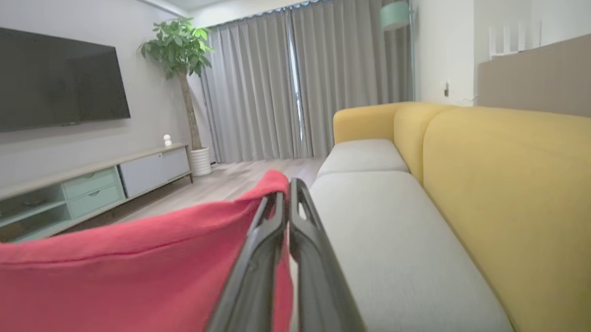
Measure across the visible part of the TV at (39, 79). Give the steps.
Real size: about 70.3 cm
Edges: (34, 33), (45, 127)
Size in the image = sqrt((45 - 34)^2 + (127 - 33)^2) = 95 px
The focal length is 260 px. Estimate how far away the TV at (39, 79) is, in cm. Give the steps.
Distance = focal length * real size / size in the image = 260 * 70.3 / 95 = 192.4 cm
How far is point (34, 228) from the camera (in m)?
1.759
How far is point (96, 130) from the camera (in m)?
2.383
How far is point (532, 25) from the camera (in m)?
1.253
